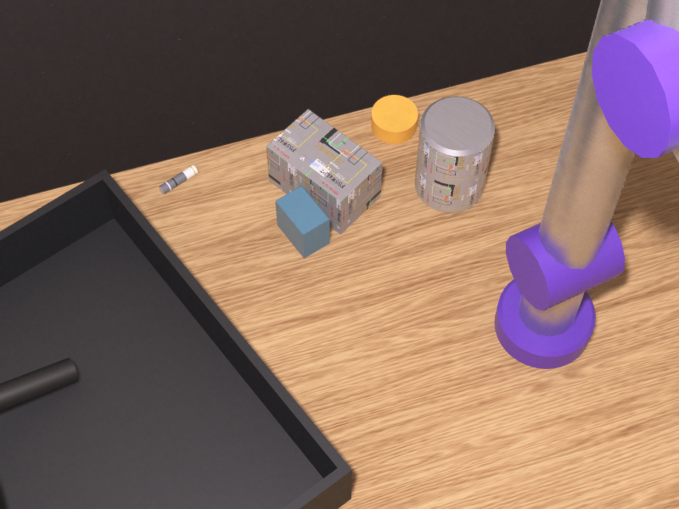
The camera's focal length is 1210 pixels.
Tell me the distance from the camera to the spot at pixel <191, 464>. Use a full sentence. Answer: Seen from the camera, the spot at pixel <191, 464> lies at a depth of 113.1 centimeters.
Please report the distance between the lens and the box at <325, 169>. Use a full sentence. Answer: The camera sees the box at <325, 169> at a depth of 122.6 centimeters.
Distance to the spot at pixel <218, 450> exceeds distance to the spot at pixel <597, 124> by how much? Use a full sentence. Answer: The depth of the spot at pixel <218, 450> exceeds that of the spot at pixel <597, 124> by 25.6 centimeters.
